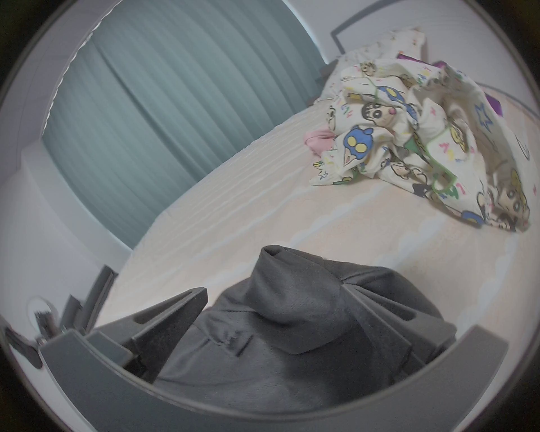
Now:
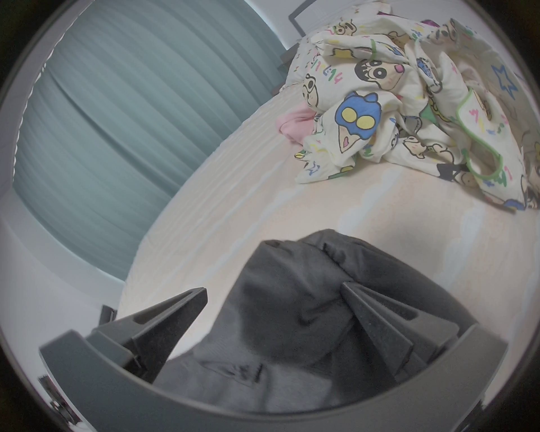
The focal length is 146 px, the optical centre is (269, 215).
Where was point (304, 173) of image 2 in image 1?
[317, 177]
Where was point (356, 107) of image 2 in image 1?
[356, 136]
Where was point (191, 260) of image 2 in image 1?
[214, 231]
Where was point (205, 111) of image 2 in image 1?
[242, 109]
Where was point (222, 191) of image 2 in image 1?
[249, 183]
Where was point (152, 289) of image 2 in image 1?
[168, 253]
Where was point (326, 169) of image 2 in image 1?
[332, 176]
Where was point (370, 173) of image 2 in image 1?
[363, 184]
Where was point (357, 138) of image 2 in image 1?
[354, 158]
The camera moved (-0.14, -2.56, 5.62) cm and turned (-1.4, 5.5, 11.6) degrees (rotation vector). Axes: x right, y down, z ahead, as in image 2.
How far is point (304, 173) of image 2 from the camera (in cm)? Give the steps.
Same point in image 1: (317, 177)
Lens distortion: small
With the camera's turn undone = (317, 177) rotated by (1.4, -5.5, -11.6) degrees = (294, 167)
Parallax in x = 294 - 304 = -10 px
Pixels from centre = 294 - 269 = 25 px
Depth = (focal length * move right - pixels from centre * move ahead) / parallax = (146 * (-0.14) - 25 * 5.62) / (-10) = (-20.44 - 140.5) / (-10) = -160.94 / (-10) = 16.1 cm
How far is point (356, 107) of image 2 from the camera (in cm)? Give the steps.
Same point in image 1: (356, 136)
Lens distortion: too large to triangulate
Depth: about 8.4 cm
